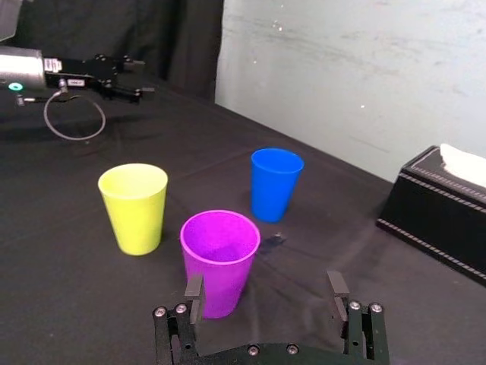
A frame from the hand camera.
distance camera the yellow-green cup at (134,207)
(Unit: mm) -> It's roughly 271 millimeters from the lens.
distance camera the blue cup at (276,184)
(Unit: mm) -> It's roughly 351 millimeters from the lens.
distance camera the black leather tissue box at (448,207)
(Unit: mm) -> It's roughly 341 millimeters from the lens.
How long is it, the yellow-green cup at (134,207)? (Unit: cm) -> Best guess, 9.4 centimeters.
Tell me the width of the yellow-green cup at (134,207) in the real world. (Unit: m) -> Close to 0.056 meters.
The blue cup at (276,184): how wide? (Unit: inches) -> About 2.1 inches, judging by the image.
